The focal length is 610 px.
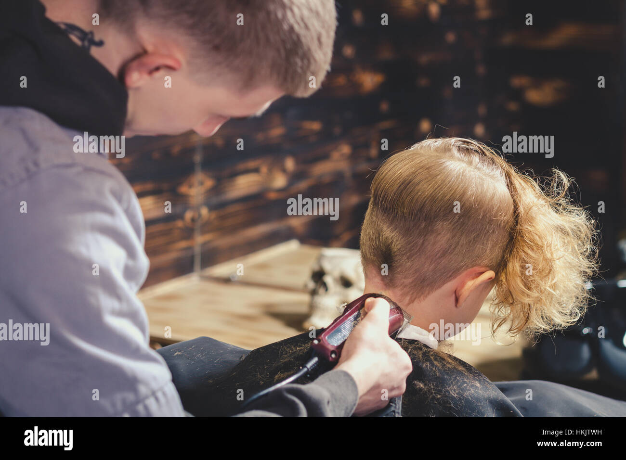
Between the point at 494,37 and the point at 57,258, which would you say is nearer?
the point at 57,258

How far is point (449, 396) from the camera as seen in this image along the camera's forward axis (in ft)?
2.69

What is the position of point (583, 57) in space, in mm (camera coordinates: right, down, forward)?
(1087, -693, 2465)

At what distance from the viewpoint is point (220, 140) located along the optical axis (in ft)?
6.87

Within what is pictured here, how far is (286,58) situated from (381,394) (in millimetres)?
402

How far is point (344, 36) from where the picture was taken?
2.51 m

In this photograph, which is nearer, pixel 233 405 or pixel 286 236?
pixel 233 405

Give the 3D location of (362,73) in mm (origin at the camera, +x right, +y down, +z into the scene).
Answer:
(215, -682, 2682)

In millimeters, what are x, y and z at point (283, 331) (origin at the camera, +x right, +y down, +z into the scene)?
(-79, 271, 1632)

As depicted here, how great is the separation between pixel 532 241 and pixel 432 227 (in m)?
0.18

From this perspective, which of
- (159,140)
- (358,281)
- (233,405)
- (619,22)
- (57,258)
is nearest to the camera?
(57,258)

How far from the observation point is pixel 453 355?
36.3 inches

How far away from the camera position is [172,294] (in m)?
1.93

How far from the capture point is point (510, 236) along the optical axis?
0.93 m

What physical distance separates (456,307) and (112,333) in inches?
22.8

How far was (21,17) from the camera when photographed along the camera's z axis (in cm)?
52

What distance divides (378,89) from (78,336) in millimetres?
2428

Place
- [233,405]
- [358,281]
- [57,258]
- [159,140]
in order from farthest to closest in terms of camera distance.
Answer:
[159,140], [358,281], [233,405], [57,258]

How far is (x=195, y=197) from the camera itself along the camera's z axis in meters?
2.06

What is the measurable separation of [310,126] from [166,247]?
0.86 metres

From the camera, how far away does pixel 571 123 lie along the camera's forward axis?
250 centimetres

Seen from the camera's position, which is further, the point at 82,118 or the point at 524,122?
the point at 524,122

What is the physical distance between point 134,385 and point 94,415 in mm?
40
